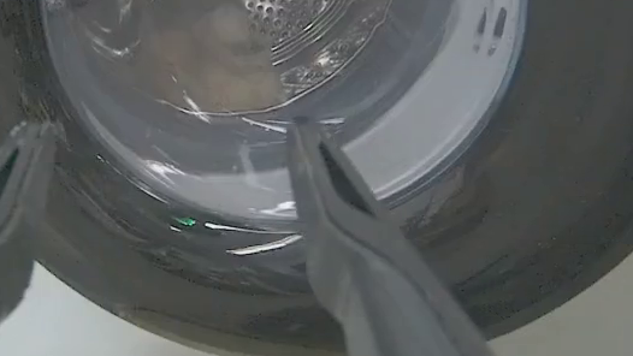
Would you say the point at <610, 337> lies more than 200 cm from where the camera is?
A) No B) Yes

A)

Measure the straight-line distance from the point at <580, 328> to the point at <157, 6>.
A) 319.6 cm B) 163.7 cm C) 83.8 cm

C)

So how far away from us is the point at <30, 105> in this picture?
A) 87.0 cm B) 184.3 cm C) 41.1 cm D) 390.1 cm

C)

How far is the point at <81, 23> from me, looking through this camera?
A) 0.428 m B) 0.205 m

A)

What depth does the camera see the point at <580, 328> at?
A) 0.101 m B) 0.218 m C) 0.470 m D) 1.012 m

D)

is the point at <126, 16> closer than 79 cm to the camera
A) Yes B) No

A)

